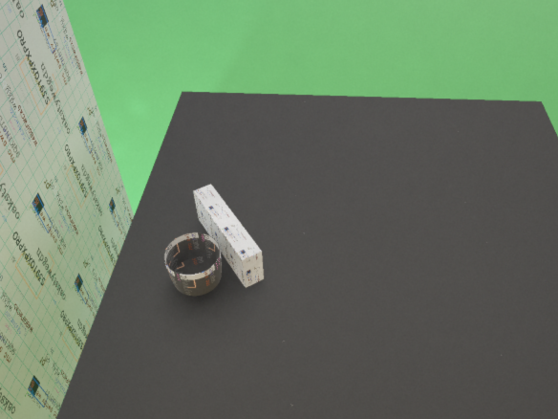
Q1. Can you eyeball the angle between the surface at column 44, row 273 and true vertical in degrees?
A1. 0

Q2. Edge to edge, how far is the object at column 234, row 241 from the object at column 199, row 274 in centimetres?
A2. 1.6

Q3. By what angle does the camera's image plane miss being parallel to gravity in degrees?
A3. 45

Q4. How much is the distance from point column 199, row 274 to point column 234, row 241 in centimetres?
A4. 9.2

